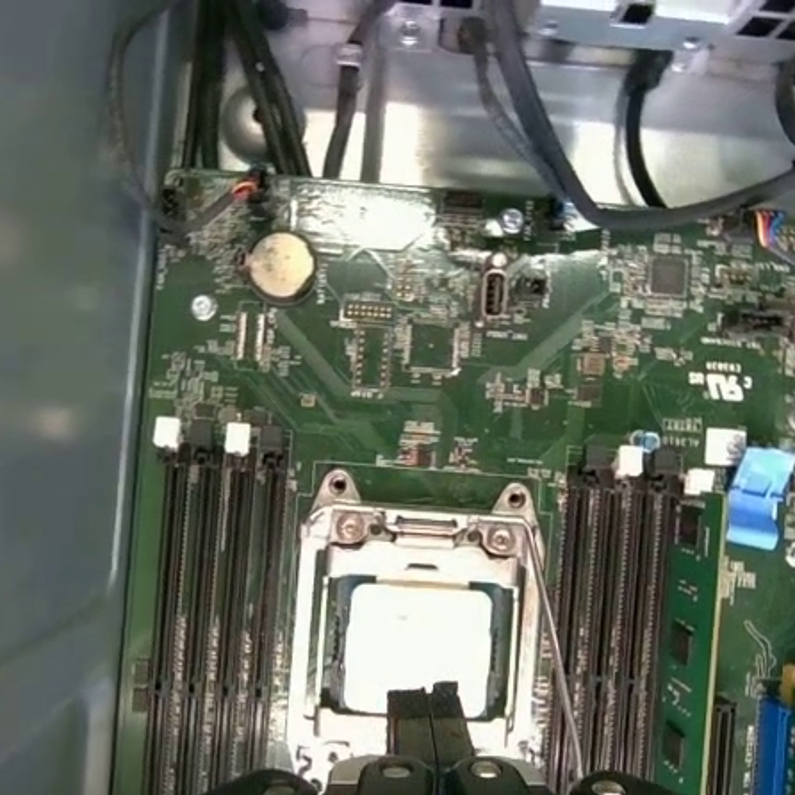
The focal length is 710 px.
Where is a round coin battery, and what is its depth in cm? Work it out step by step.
Location: (284, 266)
Opposite edges: (257, 241), (308, 293)
Size in the image = √((308 - 257)² + (293 - 241)²) = 73 px
Real size ≈ 2.3 cm
Distance = focal length · real size / size in the image = 710 · 2.3 / 73 = 22.4 cm
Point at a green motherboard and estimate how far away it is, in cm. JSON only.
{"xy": [407, 357], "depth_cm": 22.3}
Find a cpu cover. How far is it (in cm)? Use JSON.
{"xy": [425, 533], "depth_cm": 21.5}
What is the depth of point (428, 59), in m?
0.238
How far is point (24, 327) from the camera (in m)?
0.147
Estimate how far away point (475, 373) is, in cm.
22.3
